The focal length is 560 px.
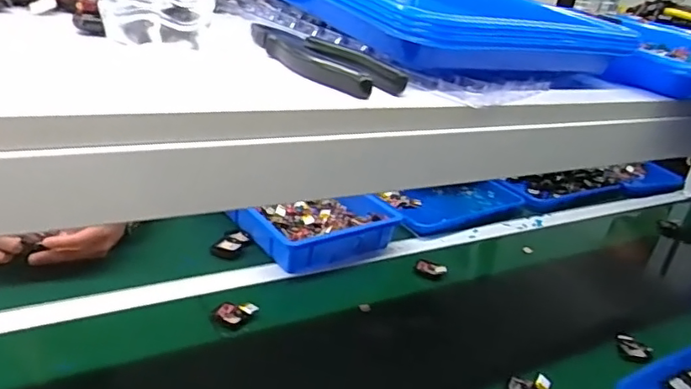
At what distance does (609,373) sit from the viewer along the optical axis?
2.431ft

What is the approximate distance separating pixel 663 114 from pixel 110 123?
1.450 ft

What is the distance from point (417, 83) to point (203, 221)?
652 millimetres

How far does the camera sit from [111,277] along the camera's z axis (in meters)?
0.842

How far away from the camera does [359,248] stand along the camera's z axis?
96.2 centimetres

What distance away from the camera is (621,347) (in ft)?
2.775

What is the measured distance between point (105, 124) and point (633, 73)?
433 millimetres

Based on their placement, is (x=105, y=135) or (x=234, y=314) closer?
(x=105, y=135)

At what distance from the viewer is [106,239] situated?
82.5 cm

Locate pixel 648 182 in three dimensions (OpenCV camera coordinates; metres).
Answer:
(0.791, -0.032, 1.472)

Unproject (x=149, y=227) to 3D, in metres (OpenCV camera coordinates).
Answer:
(-0.319, 0.054, 0.917)

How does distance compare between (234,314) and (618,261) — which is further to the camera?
(618,261)

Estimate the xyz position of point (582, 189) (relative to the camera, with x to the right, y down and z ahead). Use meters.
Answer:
(0.563, -0.011, 1.341)

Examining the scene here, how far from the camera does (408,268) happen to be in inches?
37.89

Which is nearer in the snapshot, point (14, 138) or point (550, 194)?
point (14, 138)

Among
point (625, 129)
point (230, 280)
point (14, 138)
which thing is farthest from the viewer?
point (230, 280)

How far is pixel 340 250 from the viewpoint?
93.7cm

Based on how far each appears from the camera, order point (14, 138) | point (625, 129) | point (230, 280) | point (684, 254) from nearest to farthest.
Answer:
point (14, 138)
point (625, 129)
point (230, 280)
point (684, 254)

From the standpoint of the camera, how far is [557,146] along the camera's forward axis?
1.413ft

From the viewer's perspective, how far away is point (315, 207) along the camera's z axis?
1058 millimetres

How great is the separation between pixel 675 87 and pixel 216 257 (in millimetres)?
675

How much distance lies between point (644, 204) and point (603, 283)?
28.8cm

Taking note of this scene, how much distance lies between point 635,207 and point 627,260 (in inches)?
9.67
